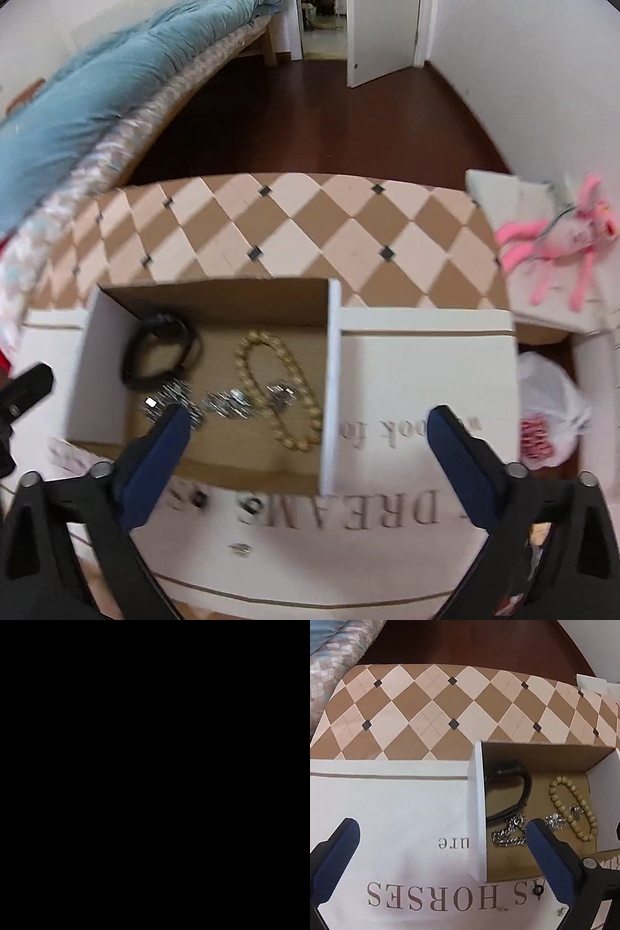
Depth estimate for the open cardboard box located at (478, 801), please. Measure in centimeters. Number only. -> 16.2
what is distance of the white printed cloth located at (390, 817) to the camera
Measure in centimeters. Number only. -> 21.8
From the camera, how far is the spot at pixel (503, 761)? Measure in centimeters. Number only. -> 21.4
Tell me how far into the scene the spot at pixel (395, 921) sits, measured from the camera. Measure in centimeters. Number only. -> 17.4
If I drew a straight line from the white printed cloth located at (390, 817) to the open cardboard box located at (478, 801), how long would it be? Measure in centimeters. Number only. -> 11.3
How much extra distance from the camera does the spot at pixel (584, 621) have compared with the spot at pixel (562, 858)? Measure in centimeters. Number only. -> 81.2
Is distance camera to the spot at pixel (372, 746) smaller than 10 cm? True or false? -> False.
